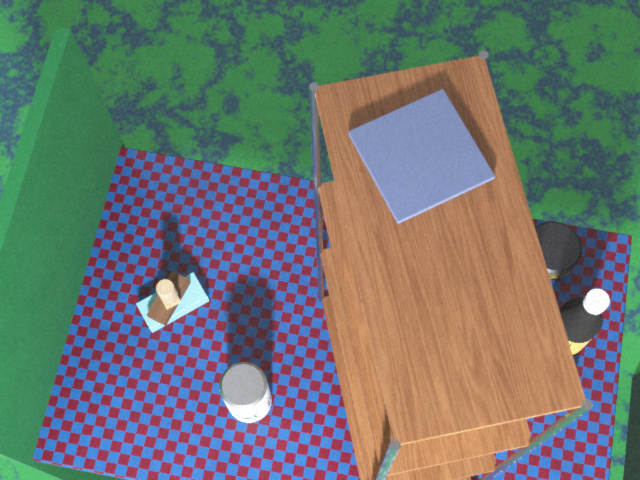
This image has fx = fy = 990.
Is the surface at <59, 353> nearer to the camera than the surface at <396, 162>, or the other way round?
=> The surface at <396, 162> is closer to the camera.
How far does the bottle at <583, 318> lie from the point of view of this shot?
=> About 1.3 m from the camera.
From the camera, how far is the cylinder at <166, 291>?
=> Its depth is about 1.4 m.
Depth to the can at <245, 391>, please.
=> 1.4 m.
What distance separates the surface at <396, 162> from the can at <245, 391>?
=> About 0.6 m.
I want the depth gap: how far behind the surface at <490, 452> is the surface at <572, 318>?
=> 0.3 m.
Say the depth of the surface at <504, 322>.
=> About 0.8 m from the camera.
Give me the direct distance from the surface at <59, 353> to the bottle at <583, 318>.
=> 0.8 m
